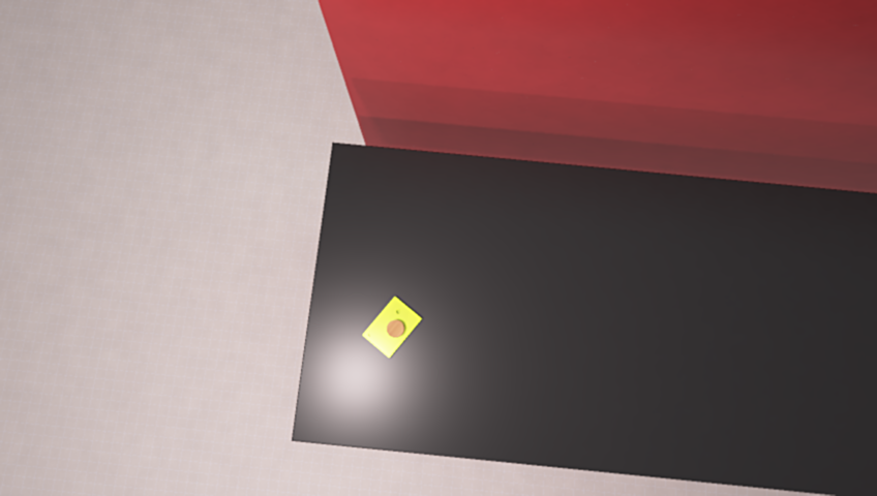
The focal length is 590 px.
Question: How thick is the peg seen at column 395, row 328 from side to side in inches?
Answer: 1.3

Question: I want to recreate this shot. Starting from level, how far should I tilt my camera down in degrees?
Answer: 79

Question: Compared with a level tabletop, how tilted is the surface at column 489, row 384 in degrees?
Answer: 0

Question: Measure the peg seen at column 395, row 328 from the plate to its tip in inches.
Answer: 0.6

